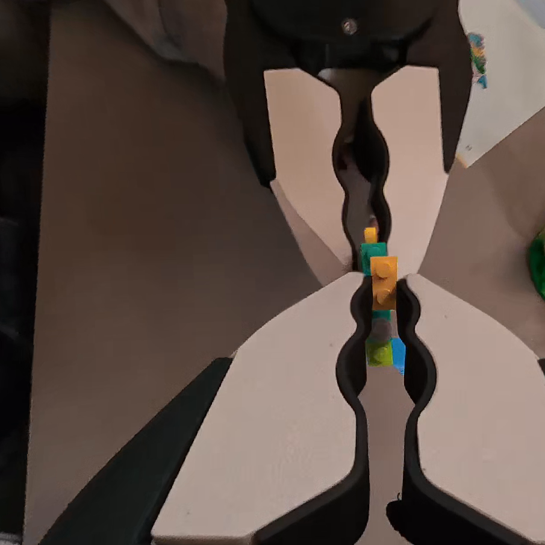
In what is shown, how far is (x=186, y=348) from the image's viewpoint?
0.276 meters

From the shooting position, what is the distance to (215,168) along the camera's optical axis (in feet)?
0.977

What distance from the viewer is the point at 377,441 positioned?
25.2 centimetres

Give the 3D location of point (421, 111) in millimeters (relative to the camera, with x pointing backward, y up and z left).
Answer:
(-178, 60, -57)

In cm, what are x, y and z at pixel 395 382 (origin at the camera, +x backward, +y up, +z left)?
(-25.8, -6.1, -7.0)

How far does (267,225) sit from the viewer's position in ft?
0.941

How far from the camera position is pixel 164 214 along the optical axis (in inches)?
11.59

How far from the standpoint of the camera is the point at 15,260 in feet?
1.290

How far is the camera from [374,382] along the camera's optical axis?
25.9cm

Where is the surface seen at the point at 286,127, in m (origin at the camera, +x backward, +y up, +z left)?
(-0.183, 0.052, -0.008)

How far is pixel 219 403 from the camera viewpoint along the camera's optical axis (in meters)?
0.088

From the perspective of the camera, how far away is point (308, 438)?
7.8cm
